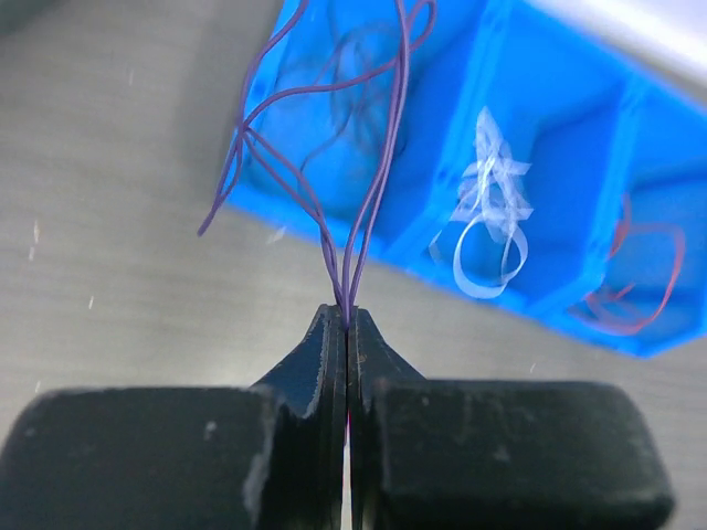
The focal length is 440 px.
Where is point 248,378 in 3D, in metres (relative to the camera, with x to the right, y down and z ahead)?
(-0.093, 0.096, 0.377)

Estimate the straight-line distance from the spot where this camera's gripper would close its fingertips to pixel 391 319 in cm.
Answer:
27.6

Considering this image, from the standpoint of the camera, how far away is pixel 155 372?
353 mm

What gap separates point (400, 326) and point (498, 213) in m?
0.142

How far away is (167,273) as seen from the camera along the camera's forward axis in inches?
14.11

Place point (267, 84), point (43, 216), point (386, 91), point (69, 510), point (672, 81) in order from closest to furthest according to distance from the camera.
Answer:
1. point (69, 510)
2. point (267, 84)
3. point (43, 216)
4. point (386, 91)
5. point (672, 81)

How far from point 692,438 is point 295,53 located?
658 millimetres

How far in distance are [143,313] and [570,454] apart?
1.221 ft

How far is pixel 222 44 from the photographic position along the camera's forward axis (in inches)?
14.88

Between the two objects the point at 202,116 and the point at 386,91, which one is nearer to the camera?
the point at 202,116

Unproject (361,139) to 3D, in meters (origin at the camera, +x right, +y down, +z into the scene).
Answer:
(0.007, -0.122, 0.413)

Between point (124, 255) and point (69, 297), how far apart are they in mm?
51

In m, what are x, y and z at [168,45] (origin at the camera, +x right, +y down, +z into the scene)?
(-0.158, -0.188, 0.363)

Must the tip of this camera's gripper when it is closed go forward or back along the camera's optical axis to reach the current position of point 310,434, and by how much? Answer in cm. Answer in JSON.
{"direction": "back", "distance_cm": 10.3}

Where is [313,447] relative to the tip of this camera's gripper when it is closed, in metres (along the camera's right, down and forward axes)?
(-0.001, 0.002, -0.100)

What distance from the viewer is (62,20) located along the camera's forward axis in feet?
1.111

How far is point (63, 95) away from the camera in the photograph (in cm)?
33.7

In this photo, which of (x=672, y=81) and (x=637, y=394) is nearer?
(x=637, y=394)

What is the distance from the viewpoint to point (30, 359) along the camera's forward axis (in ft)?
1.068

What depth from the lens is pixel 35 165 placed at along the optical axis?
12.99 inches

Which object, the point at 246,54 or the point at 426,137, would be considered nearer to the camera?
the point at 426,137

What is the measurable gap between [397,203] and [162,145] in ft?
0.663

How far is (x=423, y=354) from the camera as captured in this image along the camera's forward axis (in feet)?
1.414

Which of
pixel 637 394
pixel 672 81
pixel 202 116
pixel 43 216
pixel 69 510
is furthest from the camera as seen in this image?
pixel 672 81

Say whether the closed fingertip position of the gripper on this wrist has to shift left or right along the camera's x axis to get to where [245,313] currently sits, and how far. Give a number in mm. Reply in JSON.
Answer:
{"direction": "left", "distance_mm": 91}

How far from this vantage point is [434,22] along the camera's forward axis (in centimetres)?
38.5

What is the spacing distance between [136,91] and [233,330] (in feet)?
0.705
